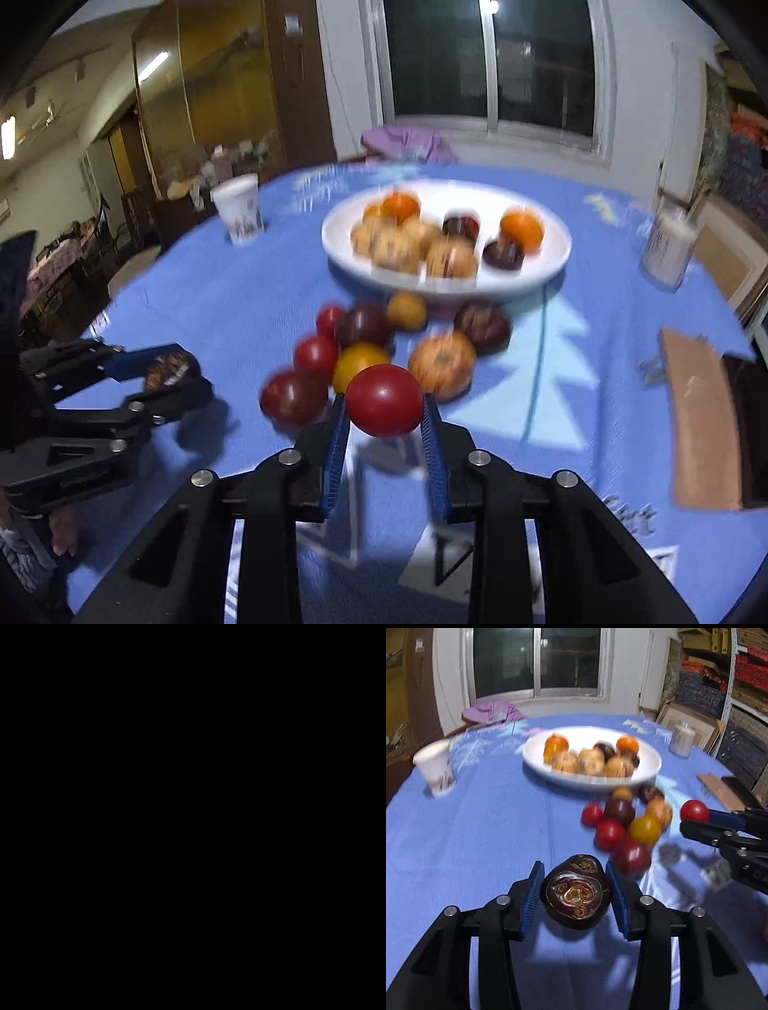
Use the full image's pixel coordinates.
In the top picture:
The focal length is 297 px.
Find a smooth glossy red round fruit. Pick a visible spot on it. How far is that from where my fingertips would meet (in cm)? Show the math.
Where the fingertips would meet: pixel (388, 409), depth ≈ 12.9 cm
Smooth glossy red round fruit: pixel (384, 401), depth ≈ 10.5 cm
Forward = object depth − fingertip depth = 10.5 − 12.9 = -2.4 cm
Right of the fingertips ≈ -0.1 cm
Down from the fingertips ≈ -1.0 cm
Distance = √(forward² + right² + down²) = √((-2.4)² + (-0.1)² + (-1.0)²) = 2.6 cm
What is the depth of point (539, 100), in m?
0.949
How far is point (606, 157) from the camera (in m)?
0.909
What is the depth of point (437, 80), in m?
1.073
